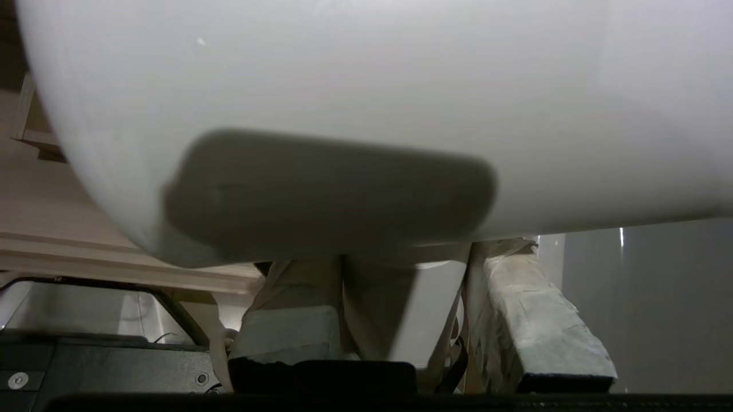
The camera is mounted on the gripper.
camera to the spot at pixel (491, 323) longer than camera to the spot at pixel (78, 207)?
no
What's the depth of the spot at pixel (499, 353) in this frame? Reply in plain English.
Close to 83 mm.
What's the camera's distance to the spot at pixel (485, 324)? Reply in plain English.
91 mm, roughly.
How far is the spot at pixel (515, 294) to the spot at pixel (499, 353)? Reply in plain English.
Estimated: 14 mm.
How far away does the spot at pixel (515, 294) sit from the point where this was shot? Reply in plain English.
Its depth is about 88 mm.
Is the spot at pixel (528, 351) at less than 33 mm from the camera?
no
